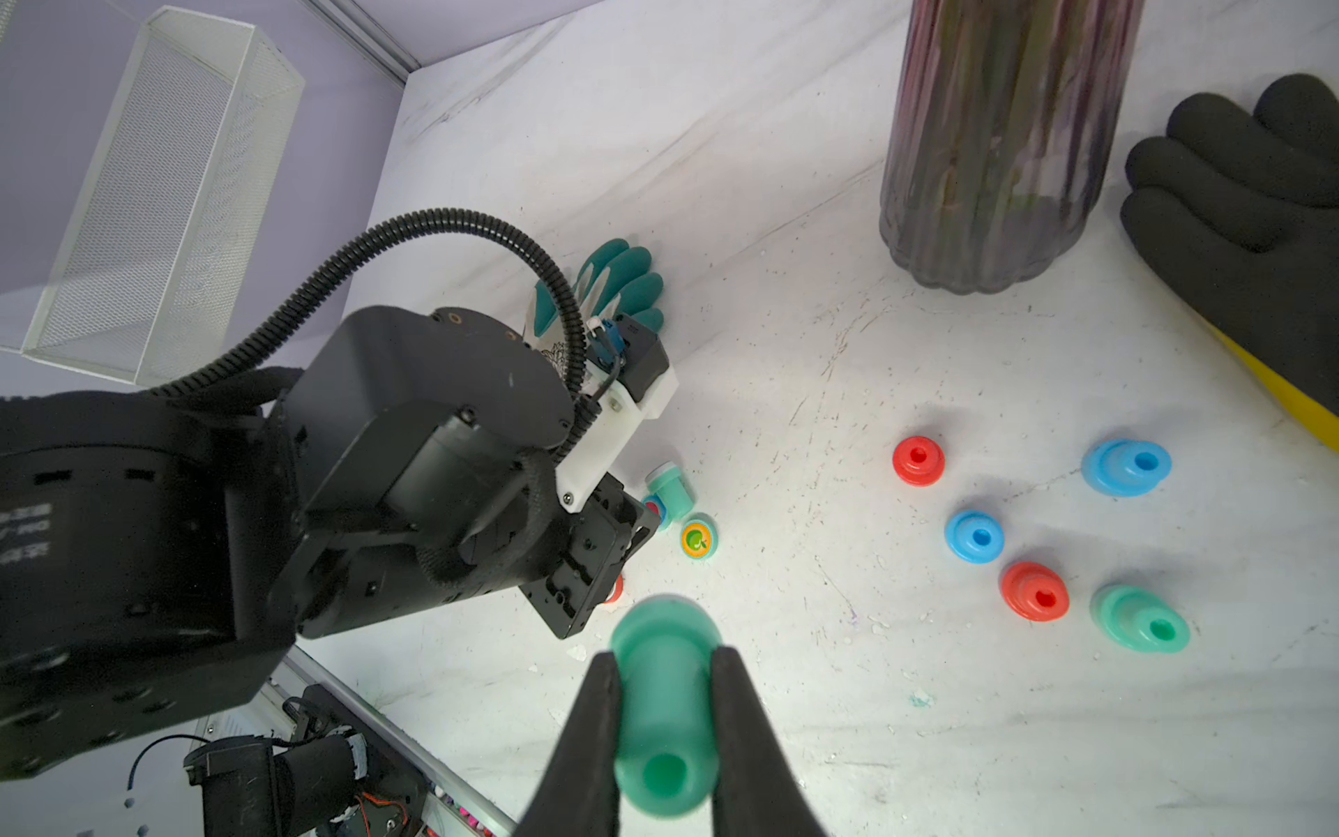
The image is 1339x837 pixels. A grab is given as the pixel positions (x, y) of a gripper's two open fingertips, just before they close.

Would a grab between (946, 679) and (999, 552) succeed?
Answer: No

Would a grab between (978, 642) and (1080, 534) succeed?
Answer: Yes

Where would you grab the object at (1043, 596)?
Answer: [[1004, 632], [1047, 544]]

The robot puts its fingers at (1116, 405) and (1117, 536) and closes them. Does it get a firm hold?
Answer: Yes

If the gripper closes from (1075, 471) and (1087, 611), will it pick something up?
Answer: No

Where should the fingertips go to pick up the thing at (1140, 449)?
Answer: [[1061, 469], [1173, 470]]

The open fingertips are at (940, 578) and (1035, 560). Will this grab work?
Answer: No

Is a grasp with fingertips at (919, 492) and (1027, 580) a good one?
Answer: No

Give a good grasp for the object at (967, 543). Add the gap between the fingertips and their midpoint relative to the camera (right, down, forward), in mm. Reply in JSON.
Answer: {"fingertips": [[938, 561], [1008, 511]], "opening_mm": 43, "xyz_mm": [167, 65, 252]}

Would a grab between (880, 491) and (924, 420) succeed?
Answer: Yes

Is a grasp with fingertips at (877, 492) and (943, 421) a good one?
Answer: Yes

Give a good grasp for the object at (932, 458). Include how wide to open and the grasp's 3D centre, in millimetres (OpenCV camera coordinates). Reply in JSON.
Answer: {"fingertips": [[875, 459], [964, 470]], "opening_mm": 46, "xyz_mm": [148, 30, 270]}

